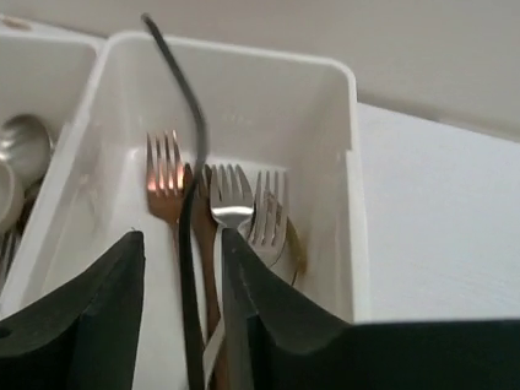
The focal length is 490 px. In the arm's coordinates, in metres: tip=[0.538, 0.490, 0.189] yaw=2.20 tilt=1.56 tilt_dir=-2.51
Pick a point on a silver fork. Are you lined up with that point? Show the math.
Silver fork: pixel (272, 198)
Spot straight below the gripper: (185, 379)
Error right in the picture: about 0.057 m
Error up in the picture: about 0.114 m
Picture right, in the arm's axes = (cos(yaw), sin(yaw)) = (cos(2.20), sin(2.20)) = (-0.589, 0.808)
Picture up, in the arm's axes = (-sin(yaw), cos(yaw)) = (-0.808, -0.589)
Move = error right * picture right + error up * picture up = 0.057 * (-0.589, 0.808) + 0.114 * (-0.808, -0.589) = (-0.126, -0.021) m
Target = tip + move = (0.538, 0.490) + (-0.126, -0.021) = (0.412, 0.469) m
Distance to move = sqrt((-0.126)^2 + (-0.021)^2) = 0.128 m
Lined up (within 0.02 m)? 0.128 >= 0.02, so no
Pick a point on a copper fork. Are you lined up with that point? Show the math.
Copper fork: pixel (163, 156)
Spot straight below the gripper: (185, 379)
Error right in the picture: about -0.017 m
Error up in the picture: about 0.142 m
Picture right, in the arm's axes = (cos(yaw), sin(yaw)) = (cos(2.20), sin(2.20)) = (-0.589, 0.808)
Picture up, in the arm's axes = (-sin(yaw), cos(yaw)) = (-0.808, -0.589)
Move = error right * picture right + error up * picture up = -0.017 * (-0.589, 0.808) + 0.142 * (-0.808, -0.589) = (-0.105, -0.097) m
Target = tip + move = (0.538, 0.490) + (-0.105, -0.097) = (0.433, 0.393) m
Distance to move = sqrt((-0.105)^2 + (-0.097)^2) = 0.143 m
Lined up (within 0.02 m)? 0.143 >= 0.02, so no
